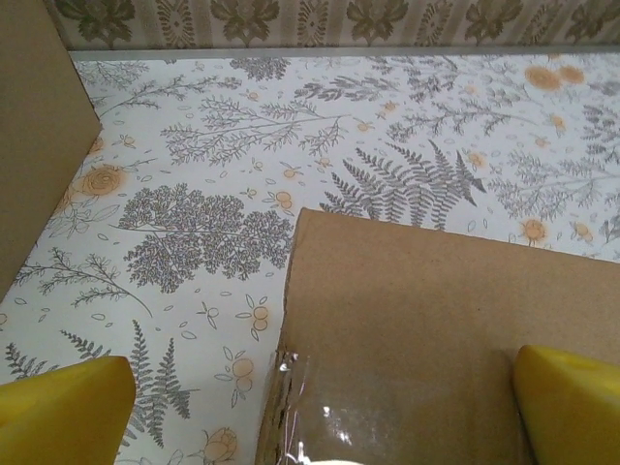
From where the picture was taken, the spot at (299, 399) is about 82 millimetres away.
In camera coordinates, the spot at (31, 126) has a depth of 234 millimetres.
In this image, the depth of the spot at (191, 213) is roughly 289 millimetres.
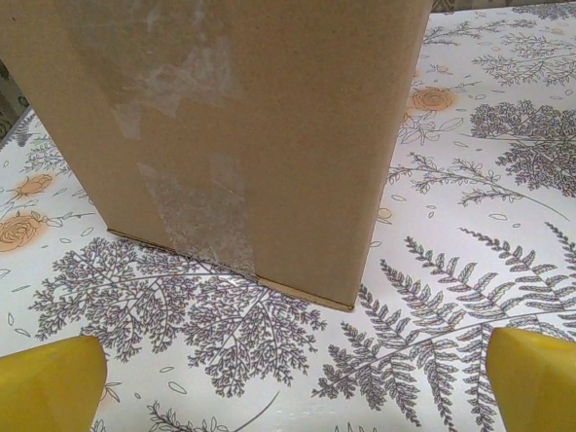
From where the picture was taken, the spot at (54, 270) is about 200 millimetres away.
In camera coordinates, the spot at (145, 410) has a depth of 151 millimetres.
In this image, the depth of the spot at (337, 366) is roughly 157 millimetres.
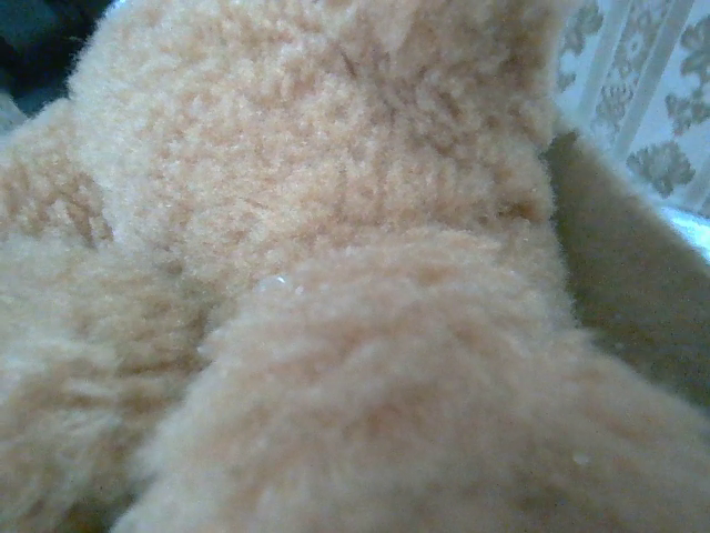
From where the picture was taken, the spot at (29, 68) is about 128 millimetres away.
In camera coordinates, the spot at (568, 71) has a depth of 490 millimetres.
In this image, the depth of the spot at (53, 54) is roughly 127 millimetres.
